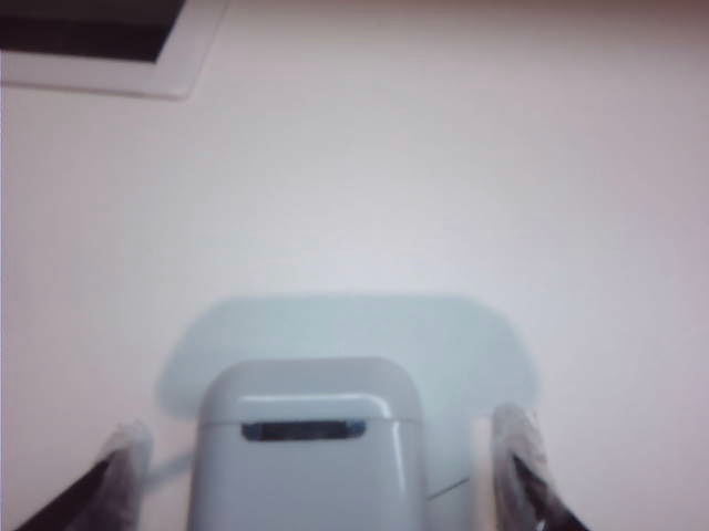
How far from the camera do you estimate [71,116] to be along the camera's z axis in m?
0.157

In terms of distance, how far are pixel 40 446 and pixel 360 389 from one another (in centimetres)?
7.5

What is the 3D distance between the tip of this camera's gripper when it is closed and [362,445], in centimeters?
1.1

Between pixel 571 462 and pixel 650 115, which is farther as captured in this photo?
pixel 650 115

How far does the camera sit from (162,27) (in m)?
0.174

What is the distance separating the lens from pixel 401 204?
140 millimetres

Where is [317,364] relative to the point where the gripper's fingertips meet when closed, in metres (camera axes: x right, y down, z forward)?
(0.000, -0.017, 0.005)

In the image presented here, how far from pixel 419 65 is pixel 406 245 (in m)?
0.067

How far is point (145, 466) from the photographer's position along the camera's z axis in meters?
0.110

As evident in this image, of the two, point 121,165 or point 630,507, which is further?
point 121,165

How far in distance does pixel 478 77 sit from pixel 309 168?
63 mm

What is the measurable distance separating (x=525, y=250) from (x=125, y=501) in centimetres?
10.6

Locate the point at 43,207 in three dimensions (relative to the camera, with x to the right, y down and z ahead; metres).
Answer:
(-0.089, -0.016, 0.142)

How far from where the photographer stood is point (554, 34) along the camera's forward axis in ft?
0.555

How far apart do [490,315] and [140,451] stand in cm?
8.7

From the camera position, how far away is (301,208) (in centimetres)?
14.0

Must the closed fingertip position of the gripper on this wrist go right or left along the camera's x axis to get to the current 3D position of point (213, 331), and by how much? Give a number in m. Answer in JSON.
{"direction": "left", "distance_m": 0.027}

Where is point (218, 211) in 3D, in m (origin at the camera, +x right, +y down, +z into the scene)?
(-0.039, -0.014, 0.140)

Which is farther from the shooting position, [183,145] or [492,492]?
[183,145]

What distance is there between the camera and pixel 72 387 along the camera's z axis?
0.119 m

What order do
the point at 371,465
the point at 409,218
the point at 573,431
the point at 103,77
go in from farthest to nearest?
the point at 103,77 > the point at 409,218 > the point at 573,431 > the point at 371,465

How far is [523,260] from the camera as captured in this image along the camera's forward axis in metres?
0.131

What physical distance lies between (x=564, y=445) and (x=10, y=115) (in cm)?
18.3

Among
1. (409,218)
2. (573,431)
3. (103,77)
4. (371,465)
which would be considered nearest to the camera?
(371,465)

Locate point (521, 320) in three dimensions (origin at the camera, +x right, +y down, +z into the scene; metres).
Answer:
(0.039, 0.014, 0.124)

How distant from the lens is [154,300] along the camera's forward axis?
128 millimetres
